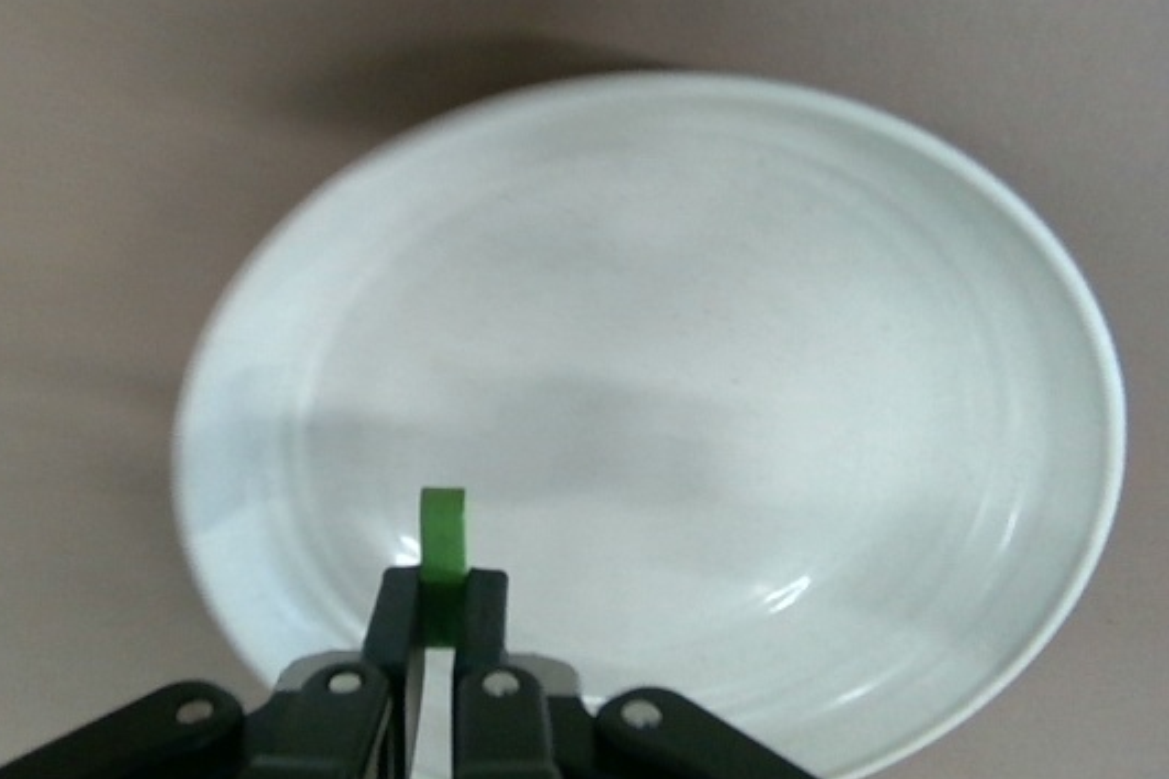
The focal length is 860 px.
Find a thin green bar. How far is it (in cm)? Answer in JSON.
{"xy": [445, 540], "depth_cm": 15.2}
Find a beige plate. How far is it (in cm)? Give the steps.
Location: (676, 353)
Opposite edges: (208, 327), (1118, 490)
Size in the image = sqrt((1118 - 208)^2 + (490 - 327)^2) = 924 px
Physical size ≈ 18.5 cm
Depth = focal length * physical size / size in the image = 860 * 18.5 / 924 = 17.2 cm
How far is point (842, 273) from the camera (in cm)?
17.6
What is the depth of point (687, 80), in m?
0.144
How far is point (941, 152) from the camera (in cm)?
14.8
